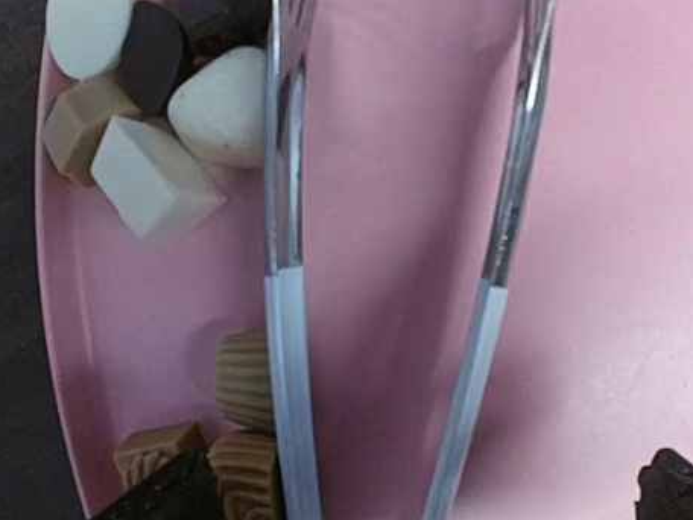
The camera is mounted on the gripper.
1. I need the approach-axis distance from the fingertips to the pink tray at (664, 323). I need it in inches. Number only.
1.7
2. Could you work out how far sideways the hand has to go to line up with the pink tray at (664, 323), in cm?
6.5 to the right
